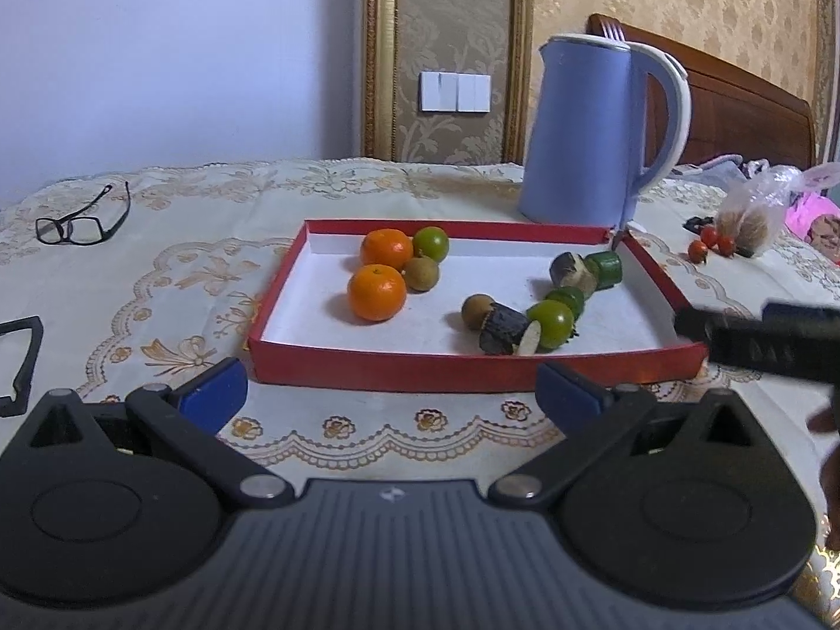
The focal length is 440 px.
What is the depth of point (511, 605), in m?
0.04
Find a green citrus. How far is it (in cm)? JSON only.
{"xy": [431, 242], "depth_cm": 38.5}
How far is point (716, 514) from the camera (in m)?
0.04
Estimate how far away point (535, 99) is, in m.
1.03
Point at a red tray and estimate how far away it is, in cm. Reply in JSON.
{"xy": [404, 371], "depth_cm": 24.6}
